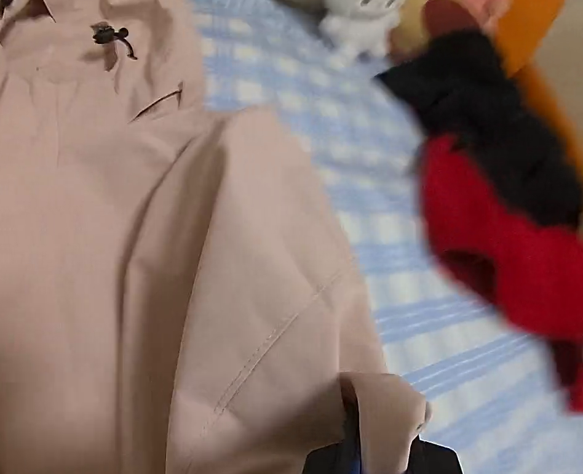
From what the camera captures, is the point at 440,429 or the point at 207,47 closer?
the point at 440,429

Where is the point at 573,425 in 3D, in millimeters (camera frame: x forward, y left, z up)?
(424, -448, -286)

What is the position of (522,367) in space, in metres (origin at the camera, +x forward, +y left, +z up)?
(0.393, -0.292, -0.157)

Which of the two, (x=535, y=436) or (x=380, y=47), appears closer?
(x=535, y=436)

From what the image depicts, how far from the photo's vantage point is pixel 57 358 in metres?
0.159

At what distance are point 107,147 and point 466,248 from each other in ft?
1.108

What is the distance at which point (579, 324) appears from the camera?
44.9cm

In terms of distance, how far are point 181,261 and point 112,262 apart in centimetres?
4.1

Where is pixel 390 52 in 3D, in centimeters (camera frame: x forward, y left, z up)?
(55.8, -14.2, 31.2)

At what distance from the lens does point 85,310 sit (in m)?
0.177

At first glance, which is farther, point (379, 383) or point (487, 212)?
point (487, 212)

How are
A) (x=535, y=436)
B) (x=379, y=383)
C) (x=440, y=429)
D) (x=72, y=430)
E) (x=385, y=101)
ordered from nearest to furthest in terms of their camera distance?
(x=379, y=383), (x=72, y=430), (x=440, y=429), (x=535, y=436), (x=385, y=101)

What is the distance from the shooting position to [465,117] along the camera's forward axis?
0.524 meters

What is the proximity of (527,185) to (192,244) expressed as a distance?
0.638 metres

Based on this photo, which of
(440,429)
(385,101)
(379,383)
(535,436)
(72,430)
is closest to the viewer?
(379,383)

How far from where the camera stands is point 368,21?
479 millimetres

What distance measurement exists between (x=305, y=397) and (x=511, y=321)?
1.276 feet

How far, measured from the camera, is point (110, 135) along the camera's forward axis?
0.222 m

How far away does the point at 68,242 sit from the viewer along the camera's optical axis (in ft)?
0.609

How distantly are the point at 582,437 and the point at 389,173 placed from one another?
0.544 metres

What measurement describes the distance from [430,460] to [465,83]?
607 millimetres

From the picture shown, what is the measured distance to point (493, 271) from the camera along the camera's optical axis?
0.368 meters

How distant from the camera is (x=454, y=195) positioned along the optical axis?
1.345ft
